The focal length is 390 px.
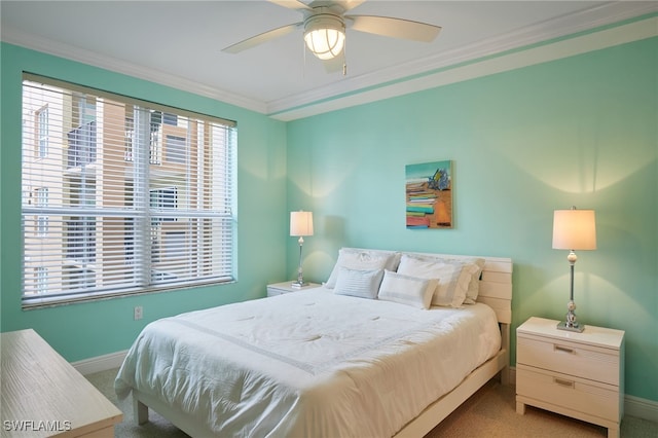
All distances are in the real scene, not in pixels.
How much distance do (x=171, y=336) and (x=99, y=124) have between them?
2.16m

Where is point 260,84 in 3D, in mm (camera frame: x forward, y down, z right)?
(3918, -1364, -695)

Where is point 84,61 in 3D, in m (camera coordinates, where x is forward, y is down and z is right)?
(3.16, -1.30, -2.00)

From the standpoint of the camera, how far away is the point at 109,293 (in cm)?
338

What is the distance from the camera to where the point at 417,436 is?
1.96 meters

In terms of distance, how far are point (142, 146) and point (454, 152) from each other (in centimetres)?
288

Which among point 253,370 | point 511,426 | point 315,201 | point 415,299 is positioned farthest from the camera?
point 315,201

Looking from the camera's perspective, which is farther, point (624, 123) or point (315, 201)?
point (315, 201)

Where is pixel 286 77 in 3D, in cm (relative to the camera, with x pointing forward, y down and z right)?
(371, -136, -41)

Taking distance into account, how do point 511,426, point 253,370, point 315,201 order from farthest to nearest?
point 315,201
point 511,426
point 253,370

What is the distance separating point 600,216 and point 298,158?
3.13 m

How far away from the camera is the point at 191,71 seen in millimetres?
3568

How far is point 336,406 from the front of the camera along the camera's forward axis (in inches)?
61.1

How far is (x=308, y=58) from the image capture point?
326 cm

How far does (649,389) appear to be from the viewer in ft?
8.43

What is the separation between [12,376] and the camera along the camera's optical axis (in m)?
1.20

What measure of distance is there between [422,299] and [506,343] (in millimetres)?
840

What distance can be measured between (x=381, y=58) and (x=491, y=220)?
5.40 ft

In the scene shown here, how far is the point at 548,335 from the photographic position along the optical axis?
2.50 m

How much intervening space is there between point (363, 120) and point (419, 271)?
70.5 inches

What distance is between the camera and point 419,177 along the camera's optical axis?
3637mm

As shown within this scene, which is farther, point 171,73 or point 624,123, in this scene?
point 171,73

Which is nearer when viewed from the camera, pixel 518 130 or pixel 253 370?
pixel 253 370
